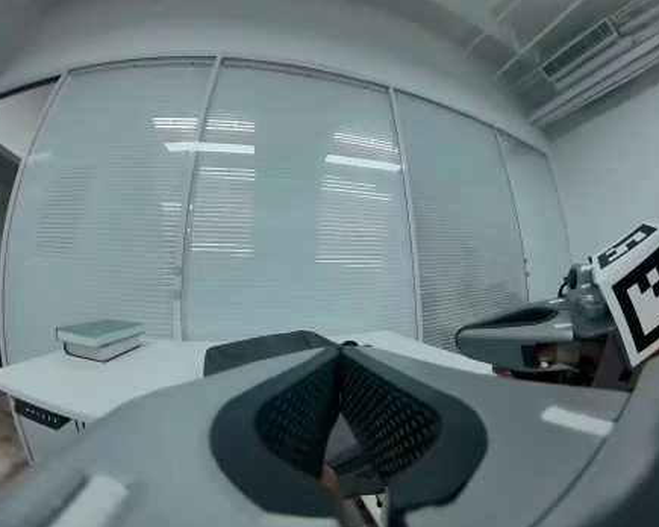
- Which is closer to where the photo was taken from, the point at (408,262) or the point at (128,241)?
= point at (128,241)
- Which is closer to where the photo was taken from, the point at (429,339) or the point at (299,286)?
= point at (299,286)
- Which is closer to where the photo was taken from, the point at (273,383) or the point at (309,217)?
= point at (273,383)
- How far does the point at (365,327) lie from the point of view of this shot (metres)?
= 1.066
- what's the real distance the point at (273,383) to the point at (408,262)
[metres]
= 1.166
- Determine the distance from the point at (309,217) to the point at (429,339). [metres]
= 0.896
